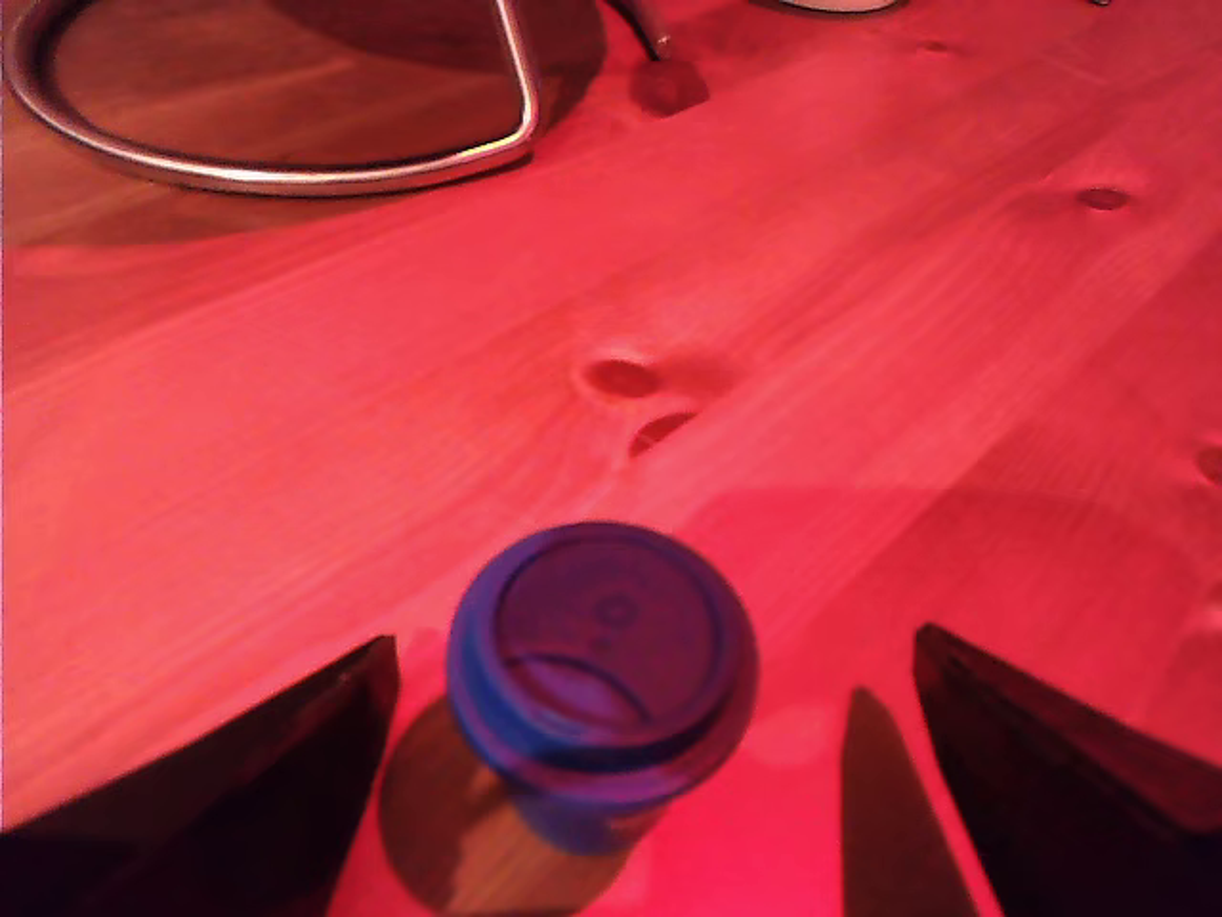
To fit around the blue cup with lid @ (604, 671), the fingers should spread 3.4 cm.
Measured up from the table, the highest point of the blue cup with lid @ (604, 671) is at 4.2 cm.
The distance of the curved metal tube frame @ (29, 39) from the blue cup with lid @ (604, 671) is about 27.1 cm.
